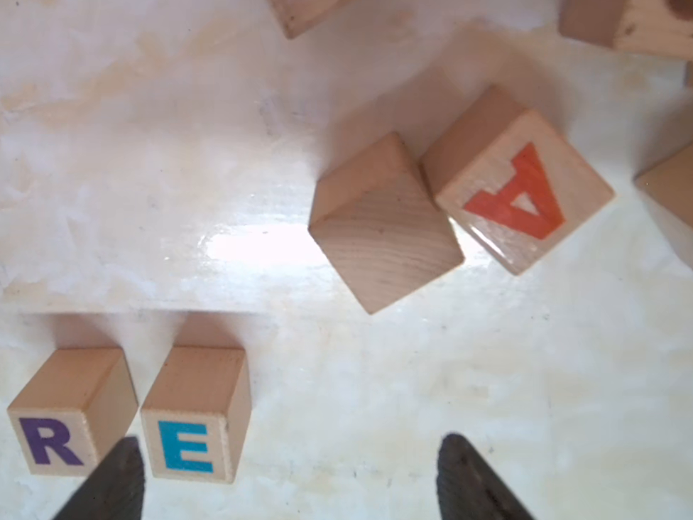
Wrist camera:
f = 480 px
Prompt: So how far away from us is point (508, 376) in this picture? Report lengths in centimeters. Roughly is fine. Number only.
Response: 18

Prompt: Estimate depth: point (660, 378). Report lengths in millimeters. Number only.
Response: 178

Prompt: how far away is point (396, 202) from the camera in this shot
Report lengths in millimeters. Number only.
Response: 118

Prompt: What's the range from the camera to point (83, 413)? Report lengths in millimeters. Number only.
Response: 155

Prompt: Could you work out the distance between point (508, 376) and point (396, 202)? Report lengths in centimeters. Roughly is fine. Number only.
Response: 9

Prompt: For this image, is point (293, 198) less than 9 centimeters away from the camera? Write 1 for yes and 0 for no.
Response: 0

